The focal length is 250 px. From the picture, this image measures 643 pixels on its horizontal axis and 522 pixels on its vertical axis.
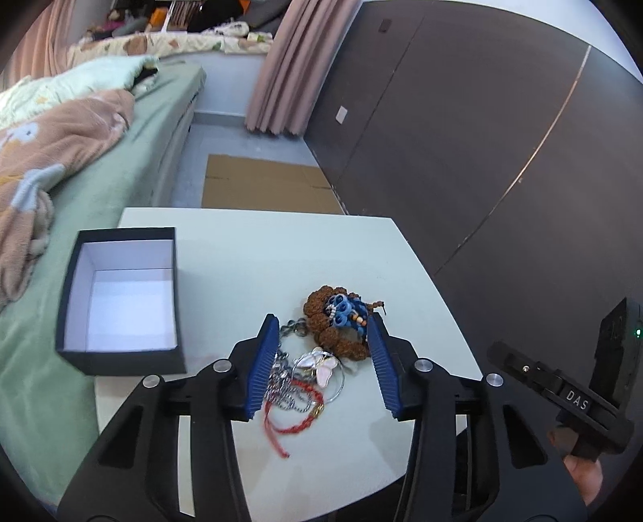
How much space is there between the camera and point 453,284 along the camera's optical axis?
68.9 centimetres

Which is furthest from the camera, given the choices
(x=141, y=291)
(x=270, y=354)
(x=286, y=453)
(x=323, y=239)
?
(x=323, y=239)

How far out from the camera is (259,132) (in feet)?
5.157

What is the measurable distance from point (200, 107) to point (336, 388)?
5.828 feet

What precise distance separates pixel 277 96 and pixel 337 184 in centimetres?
73.5

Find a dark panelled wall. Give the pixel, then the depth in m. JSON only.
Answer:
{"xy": [482, 140], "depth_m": 0.564}

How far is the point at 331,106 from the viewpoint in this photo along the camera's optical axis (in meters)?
1.332

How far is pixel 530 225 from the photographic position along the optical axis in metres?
0.461

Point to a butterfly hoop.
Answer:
(321, 371)

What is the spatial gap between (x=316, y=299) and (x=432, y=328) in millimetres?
177

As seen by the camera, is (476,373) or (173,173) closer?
(476,373)

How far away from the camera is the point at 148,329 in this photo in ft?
0.582

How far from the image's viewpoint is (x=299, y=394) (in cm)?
19.9

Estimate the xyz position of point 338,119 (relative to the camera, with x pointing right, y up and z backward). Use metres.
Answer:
(0.096, 0.806, -1.278)

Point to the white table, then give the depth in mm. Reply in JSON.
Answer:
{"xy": [281, 257], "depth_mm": 301}

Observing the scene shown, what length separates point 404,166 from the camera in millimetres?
865

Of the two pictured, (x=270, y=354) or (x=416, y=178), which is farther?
(x=416, y=178)

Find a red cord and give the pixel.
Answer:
(297,417)

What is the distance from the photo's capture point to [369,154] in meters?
1.053

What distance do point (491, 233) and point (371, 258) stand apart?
1.507 ft

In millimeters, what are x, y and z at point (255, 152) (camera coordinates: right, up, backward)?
(-393, 630, -1345)
